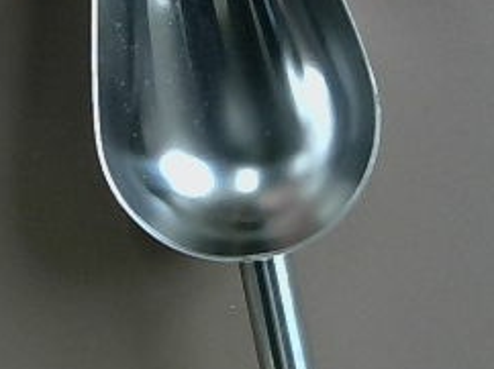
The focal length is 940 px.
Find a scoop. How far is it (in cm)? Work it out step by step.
Pixel: (235, 102)
Edge pixels: (117, 198), (362, 184)
Size in the image = √((362 − 117)² + (198 − 184)²) = 245 px
Real size ≈ 8.4 cm
Distance from the camera = focal length × real size ÷ size in the image = 940 × 8.4 ÷ 245 = 32.2 cm
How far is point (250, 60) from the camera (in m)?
0.350
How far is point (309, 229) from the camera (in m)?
0.324
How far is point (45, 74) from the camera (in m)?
0.373
